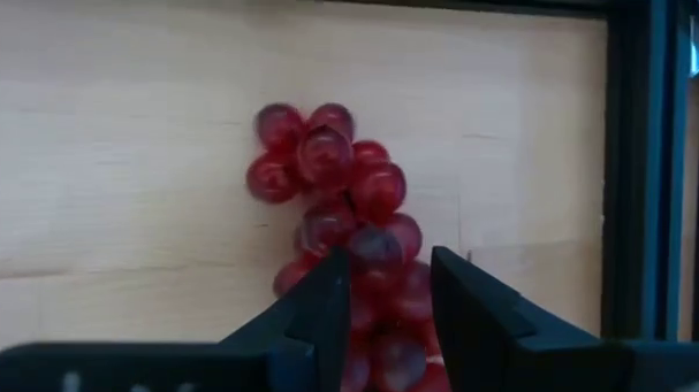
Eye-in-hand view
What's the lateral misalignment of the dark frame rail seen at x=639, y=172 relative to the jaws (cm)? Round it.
12 cm right
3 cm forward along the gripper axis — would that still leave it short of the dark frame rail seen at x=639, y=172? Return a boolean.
true
